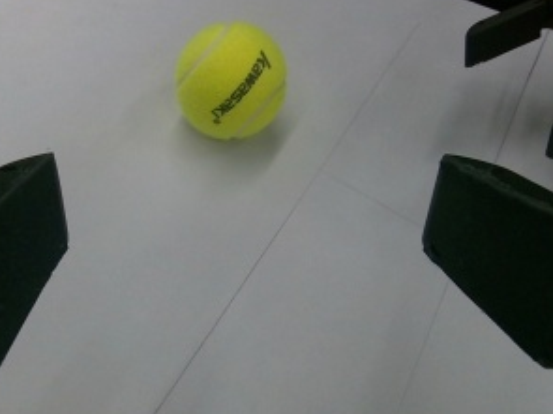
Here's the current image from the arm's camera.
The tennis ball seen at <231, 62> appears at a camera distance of 21 cm.
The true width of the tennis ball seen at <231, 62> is 6 cm.
